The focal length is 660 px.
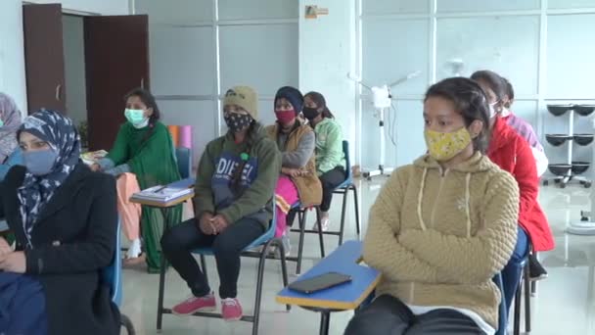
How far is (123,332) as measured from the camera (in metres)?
3.19

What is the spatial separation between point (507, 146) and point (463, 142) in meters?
0.79

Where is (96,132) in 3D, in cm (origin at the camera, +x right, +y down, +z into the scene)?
(-252, -44, 830)

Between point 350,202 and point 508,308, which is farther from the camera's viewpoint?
point 350,202

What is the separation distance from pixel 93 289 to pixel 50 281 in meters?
0.13

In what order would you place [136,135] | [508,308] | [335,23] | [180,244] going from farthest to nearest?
[335,23], [136,135], [180,244], [508,308]

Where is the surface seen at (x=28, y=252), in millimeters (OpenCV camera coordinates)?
(-785, 247, 1933)

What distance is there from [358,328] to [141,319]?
1.83m

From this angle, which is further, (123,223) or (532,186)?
(123,223)

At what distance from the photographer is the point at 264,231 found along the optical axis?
3141 millimetres

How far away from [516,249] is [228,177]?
137 cm

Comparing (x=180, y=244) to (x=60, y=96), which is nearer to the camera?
(x=180, y=244)

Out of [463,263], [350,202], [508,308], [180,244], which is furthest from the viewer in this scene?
[350,202]

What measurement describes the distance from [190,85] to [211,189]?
5.80 m

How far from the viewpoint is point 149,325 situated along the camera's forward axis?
10.7 ft

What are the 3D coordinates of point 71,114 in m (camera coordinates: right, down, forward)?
(-3.58, -0.85, 10.51)

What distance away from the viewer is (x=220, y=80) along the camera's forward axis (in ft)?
28.4

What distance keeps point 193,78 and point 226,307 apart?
6.13 meters

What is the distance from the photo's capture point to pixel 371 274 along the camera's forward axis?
1979 millimetres

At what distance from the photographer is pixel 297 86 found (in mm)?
8266

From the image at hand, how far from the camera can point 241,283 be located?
12.9ft

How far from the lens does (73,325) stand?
1906 millimetres

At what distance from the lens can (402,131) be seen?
807 centimetres
